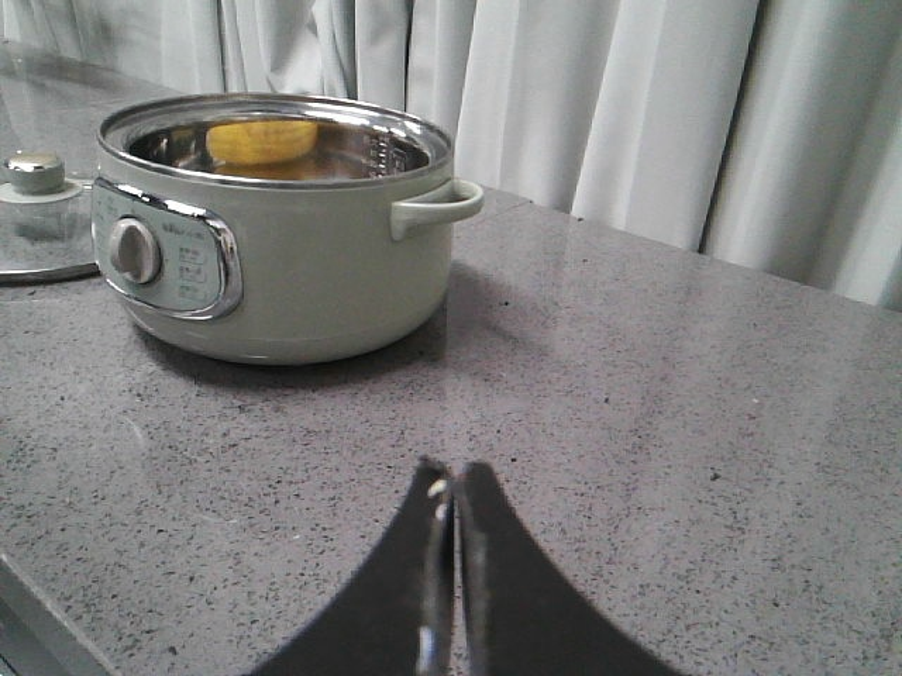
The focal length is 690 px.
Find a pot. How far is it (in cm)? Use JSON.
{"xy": [271, 228], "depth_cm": 38.8}
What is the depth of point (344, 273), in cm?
41.7
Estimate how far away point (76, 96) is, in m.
1.074
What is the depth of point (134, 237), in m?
0.397
